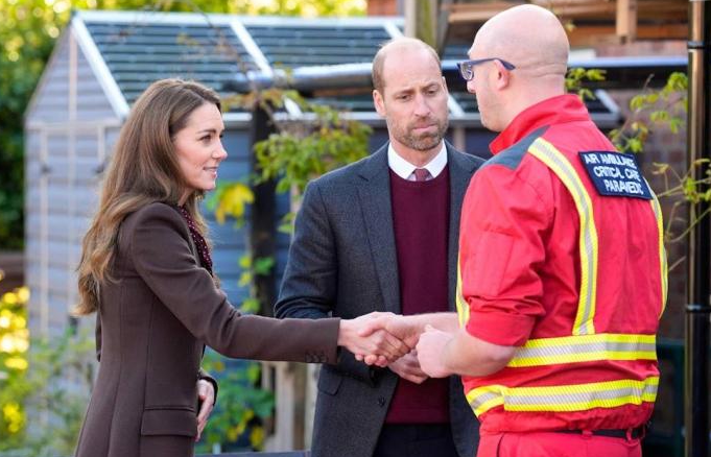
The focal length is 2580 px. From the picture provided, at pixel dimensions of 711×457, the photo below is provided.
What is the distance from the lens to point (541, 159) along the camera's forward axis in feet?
17.4

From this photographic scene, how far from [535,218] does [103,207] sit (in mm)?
1497

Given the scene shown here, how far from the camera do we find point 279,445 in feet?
46.9

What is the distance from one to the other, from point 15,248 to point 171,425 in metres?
33.4

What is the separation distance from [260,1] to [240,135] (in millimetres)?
32131

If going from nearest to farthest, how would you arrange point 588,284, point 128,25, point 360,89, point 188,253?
point 588,284 → point 188,253 → point 360,89 → point 128,25

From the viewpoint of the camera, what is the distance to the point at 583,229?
5.24 meters

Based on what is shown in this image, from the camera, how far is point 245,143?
52.7 feet

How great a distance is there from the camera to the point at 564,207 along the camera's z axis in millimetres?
5239

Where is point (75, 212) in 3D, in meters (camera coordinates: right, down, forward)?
(-2.06, -0.12, 18.93)

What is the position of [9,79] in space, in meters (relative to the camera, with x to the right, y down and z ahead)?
(-5.10, -2.20, 37.99)

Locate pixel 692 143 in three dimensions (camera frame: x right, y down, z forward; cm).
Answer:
(110, -28, 842)

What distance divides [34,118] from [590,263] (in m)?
16.3

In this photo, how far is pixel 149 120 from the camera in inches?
251

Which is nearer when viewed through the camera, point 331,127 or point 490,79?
point 490,79

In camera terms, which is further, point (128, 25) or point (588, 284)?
point (128, 25)

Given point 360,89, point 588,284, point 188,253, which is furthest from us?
point 360,89

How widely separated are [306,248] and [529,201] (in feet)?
7.30

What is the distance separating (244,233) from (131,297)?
32.6ft

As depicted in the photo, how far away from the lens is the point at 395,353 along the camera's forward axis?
6797 millimetres

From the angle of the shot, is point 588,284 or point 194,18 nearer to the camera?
point 588,284

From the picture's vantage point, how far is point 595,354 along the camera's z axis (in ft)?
17.4

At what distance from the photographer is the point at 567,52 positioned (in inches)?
219
